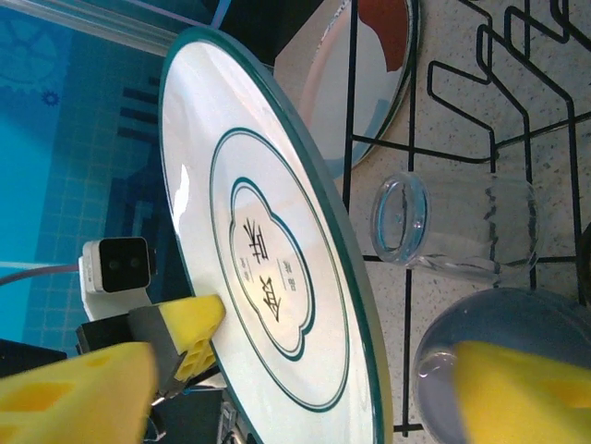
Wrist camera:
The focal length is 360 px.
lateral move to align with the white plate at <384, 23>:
3.8 inches to the right
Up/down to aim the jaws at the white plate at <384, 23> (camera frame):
Up
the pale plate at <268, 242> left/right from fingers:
0.5 inches to the left
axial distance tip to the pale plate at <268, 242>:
2.6 inches
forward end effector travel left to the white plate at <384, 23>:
15.7 inches
